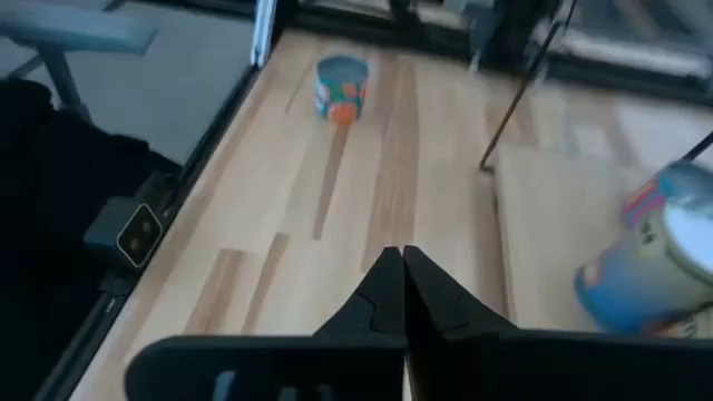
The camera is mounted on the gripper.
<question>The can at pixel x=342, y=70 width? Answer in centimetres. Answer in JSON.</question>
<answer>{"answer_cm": 5.7}</answer>
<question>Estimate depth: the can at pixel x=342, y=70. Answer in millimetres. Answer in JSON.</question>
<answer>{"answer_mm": 433}</answer>
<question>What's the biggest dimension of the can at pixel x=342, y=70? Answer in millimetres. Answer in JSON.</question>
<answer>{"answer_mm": 81}</answer>
